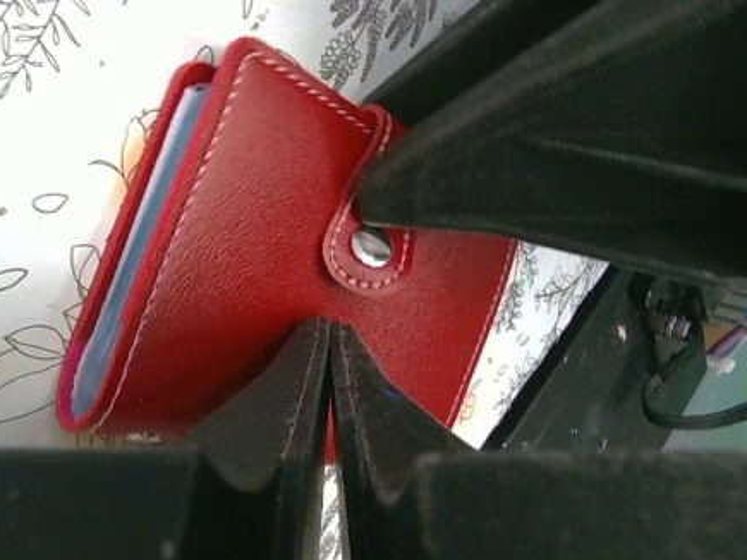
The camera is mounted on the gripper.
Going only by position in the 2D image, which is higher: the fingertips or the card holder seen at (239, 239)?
the card holder seen at (239, 239)
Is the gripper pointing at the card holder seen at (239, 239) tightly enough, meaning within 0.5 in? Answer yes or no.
no
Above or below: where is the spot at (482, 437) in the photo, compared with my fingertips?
below
